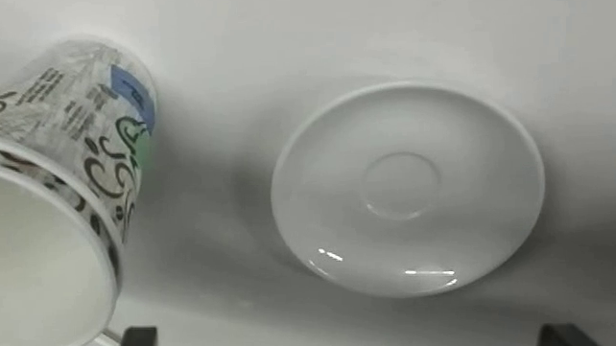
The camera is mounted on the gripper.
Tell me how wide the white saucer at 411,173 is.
0.119 m

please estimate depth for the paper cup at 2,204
0.227 m

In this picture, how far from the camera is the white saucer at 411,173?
0.328 m

